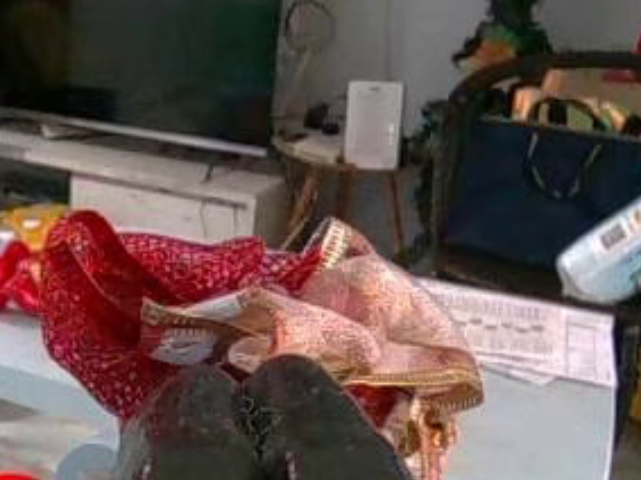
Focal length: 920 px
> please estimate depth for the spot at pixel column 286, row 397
8.2 cm
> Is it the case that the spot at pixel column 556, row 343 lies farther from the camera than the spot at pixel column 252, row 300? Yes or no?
yes
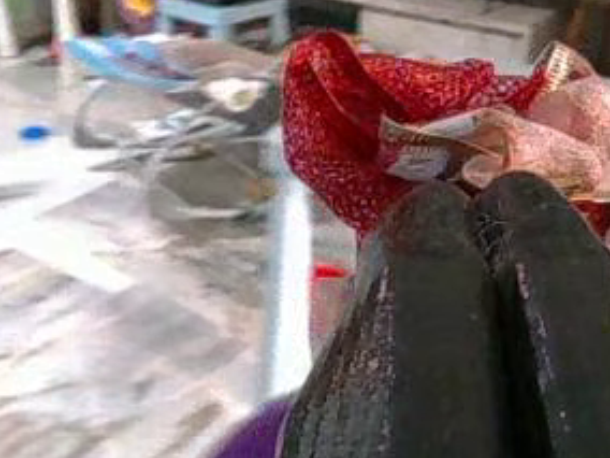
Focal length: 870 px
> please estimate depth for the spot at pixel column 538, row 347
6.2 cm
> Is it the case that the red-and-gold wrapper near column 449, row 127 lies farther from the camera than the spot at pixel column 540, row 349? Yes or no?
yes
